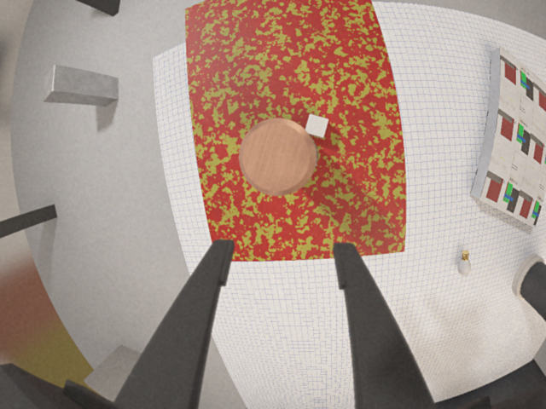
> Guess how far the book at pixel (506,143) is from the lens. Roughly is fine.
178 millimetres
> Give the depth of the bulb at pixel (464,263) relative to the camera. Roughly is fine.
236 millimetres
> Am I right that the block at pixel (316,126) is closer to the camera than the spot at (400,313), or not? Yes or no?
Yes
